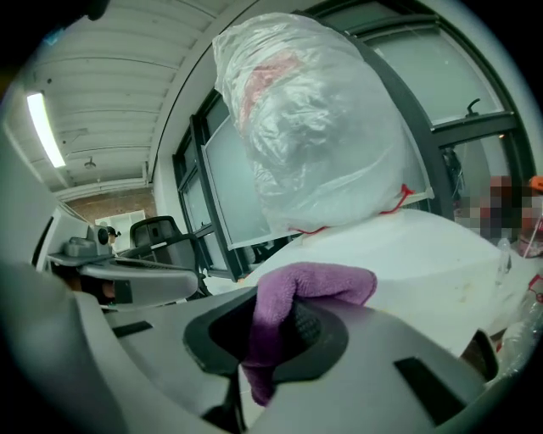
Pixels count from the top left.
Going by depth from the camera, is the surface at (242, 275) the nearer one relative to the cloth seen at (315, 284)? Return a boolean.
False
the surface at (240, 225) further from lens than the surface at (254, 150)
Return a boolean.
True
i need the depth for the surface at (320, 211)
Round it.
The camera is 5 inches from the surface at (320, 211).
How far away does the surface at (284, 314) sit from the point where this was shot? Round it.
About 3 inches from the camera.
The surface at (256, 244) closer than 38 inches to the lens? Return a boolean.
False
